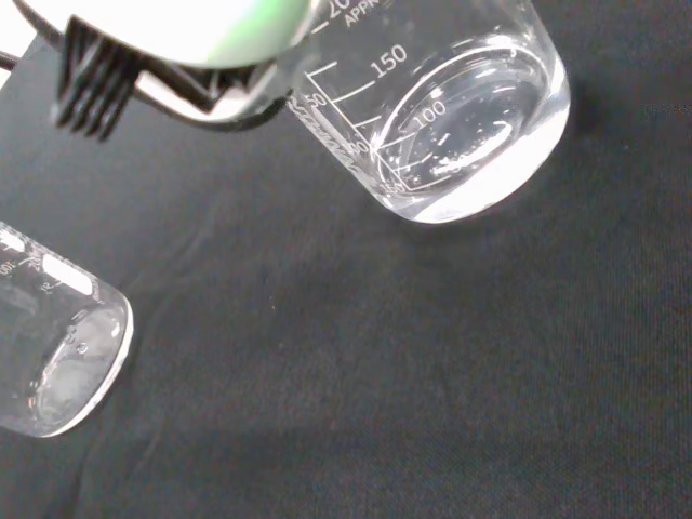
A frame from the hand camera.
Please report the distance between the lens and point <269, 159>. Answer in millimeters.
268
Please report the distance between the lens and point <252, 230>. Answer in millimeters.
245
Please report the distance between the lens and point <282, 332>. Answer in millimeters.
202
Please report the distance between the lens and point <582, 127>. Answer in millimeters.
175
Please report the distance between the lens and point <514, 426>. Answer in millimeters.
140
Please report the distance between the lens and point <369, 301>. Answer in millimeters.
187
